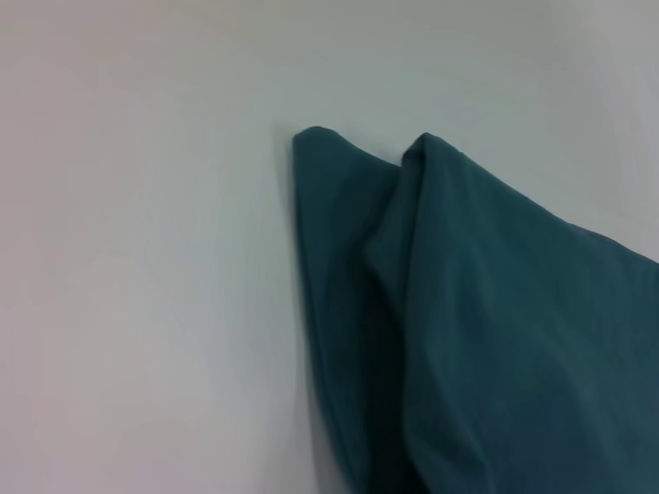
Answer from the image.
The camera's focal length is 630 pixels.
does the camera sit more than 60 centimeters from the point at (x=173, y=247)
no
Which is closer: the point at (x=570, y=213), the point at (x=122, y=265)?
point at (x=122, y=265)
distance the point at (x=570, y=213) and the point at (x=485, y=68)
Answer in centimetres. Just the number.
13.9
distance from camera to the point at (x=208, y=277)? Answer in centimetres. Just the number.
24.0
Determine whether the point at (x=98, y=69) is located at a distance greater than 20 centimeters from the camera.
yes
